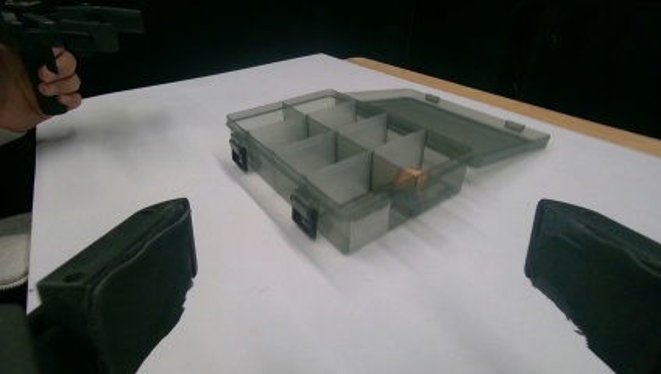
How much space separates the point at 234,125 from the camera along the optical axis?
322 millimetres

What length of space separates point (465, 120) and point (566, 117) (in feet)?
0.577

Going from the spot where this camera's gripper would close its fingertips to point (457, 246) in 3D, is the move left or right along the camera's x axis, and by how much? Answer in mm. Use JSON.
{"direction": "right", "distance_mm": 81}

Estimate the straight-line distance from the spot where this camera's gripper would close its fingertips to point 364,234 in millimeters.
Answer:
122

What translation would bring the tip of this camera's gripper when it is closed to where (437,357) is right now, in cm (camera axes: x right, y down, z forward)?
(4.6, 8.1, 6.0)

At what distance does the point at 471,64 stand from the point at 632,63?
52.2 cm

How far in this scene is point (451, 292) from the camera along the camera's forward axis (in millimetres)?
206

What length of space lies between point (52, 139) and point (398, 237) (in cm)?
42.4

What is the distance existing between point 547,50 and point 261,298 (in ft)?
4.980

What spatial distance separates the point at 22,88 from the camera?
0.363 meters

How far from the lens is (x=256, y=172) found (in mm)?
323

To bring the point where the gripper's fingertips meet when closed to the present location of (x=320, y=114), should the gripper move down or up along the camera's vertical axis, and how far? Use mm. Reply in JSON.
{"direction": "up", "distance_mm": 80}

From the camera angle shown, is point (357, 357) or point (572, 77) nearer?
point (357, 357)

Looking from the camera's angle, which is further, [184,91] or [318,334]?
[184,91]

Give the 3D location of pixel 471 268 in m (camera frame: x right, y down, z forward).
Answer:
(0.093, 0.054, 0.221)

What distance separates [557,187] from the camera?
29.4 cm

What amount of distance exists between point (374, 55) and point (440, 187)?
4.231ft

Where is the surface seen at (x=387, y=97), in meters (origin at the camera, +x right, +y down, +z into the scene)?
(0.077, -0.119, 0.451)

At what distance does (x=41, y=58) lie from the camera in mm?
336

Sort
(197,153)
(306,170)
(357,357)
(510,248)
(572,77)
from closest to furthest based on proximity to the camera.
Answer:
1. (357,357)
2. (510,248)
3. (306,170)
4. (197,153)
5. (572,77)

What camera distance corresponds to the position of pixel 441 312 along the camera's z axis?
19.3 centimetres

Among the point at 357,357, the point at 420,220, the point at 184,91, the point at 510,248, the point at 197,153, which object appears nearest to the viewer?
the point at 357,357

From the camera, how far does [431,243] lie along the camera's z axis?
24.0cm

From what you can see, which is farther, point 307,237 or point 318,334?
point 307,237

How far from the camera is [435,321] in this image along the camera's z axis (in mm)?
188

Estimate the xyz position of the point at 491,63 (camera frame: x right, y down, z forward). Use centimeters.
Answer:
(66.6, -50.9, 138.7)

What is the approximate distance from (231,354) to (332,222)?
9.7 centimetres
